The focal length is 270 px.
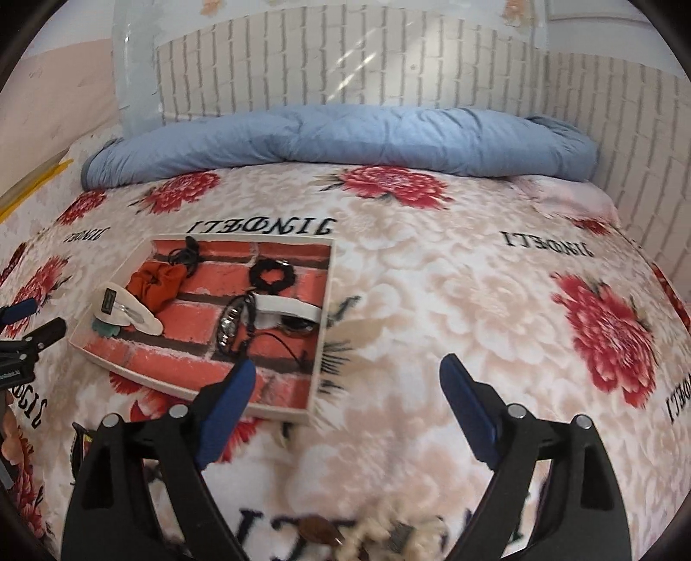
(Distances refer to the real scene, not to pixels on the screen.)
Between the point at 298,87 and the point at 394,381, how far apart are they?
45.09 inches

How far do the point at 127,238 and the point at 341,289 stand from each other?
0.486 metres

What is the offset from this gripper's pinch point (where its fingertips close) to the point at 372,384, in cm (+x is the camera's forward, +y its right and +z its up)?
(11.0, 2.4, -5.9)

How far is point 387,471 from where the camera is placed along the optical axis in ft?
0.574

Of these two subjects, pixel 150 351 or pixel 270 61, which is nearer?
pixel 150 351

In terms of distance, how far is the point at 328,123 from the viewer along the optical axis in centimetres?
67.2

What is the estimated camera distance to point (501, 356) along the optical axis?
250mm

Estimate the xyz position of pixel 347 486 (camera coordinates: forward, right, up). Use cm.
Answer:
(16.7, 0.1, -16.2)

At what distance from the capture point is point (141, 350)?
9.51 inches

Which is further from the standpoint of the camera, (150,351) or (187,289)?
(187,289)

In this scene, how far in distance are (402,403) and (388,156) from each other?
640 mm

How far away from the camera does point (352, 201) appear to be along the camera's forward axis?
19.61 inches

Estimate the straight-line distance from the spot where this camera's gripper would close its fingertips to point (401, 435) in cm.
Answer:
12.5

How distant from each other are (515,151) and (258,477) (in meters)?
0.885

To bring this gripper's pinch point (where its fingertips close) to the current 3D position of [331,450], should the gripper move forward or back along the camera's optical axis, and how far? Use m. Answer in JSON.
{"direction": "forward", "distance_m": 0.063}

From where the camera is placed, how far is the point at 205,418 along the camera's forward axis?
6.7cm

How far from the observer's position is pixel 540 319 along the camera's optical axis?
0.941 feet

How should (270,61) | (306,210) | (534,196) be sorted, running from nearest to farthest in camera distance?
(306,210) → (534,196) → (270,61)

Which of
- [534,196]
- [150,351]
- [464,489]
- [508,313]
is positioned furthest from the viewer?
[534,196]

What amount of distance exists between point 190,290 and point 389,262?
0.279m

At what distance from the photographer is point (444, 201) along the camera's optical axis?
533 millimetres

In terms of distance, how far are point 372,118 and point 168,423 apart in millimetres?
836

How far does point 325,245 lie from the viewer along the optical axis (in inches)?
14.45

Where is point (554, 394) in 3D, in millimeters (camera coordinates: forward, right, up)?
(206, 228, -122)

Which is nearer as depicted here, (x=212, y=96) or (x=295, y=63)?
(x=295, y=63)

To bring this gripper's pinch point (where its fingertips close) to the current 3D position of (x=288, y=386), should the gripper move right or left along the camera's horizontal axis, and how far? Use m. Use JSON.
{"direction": "left", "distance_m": 0.056}

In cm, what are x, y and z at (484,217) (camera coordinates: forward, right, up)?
(49.1, 28.9, 13.7)
